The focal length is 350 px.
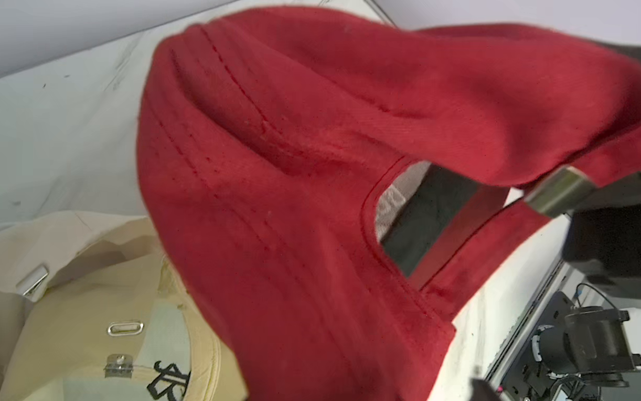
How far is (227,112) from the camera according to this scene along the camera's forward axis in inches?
4.06

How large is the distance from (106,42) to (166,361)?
1.496 ft

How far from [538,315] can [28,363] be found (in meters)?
0.613

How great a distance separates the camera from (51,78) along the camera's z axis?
53.9cm

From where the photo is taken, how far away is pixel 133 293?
324 millimetres

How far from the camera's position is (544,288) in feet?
1.815

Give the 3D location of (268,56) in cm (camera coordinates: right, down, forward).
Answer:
(-1.3, -3.7, 10.1)

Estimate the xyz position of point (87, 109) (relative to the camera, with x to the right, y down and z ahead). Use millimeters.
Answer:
(-304, -114, 531)

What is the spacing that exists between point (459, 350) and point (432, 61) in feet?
1.593

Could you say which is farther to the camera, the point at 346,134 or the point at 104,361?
the point at 104,361

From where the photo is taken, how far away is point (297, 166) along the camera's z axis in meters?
0.105

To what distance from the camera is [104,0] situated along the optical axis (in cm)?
55.5

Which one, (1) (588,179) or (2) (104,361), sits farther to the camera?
(2) (104,361)

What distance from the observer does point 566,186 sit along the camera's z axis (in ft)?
0.366

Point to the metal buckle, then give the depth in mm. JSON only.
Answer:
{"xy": [559, 190], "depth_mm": 113}

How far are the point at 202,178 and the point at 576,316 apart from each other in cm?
48.0

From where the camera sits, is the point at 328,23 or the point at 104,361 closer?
the point at 328,23

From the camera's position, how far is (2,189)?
0.472 meters
